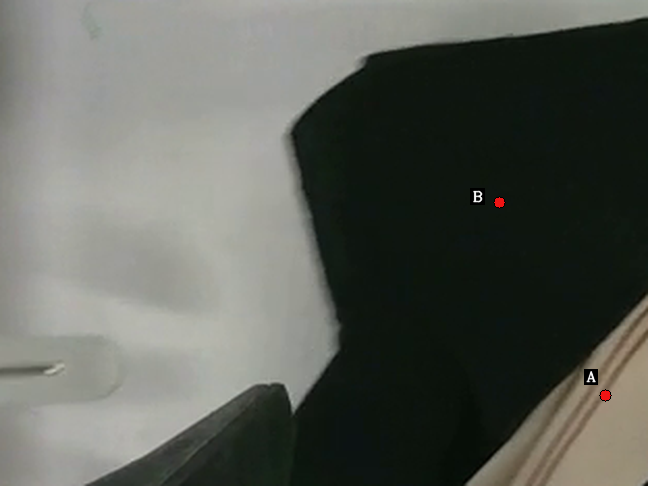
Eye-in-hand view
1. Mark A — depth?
0.203 m, roughly.
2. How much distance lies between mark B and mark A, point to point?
About 0.053 m apart.
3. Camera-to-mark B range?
Approximately 0.213 m.
